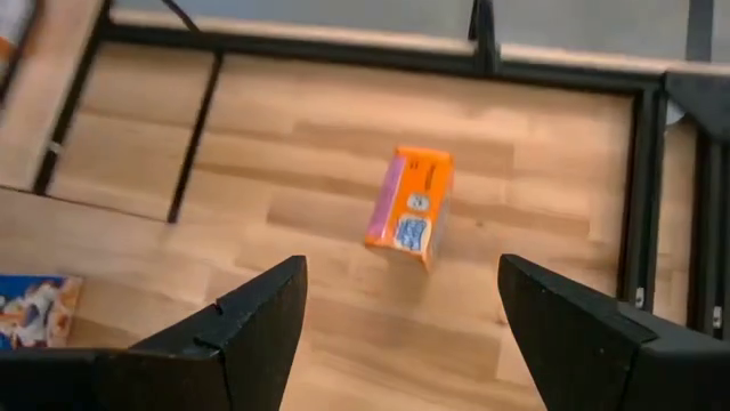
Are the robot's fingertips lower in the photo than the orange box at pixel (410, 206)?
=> Yes.
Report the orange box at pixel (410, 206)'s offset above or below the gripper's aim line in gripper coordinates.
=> It's 1.1 inches down in the gripper's frame.
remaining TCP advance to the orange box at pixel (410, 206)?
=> About 4.9 inches, forward only.
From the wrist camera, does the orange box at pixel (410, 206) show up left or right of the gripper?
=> For the orange box at pixel (410, 206), it's right.
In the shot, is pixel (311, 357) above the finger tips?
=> No.
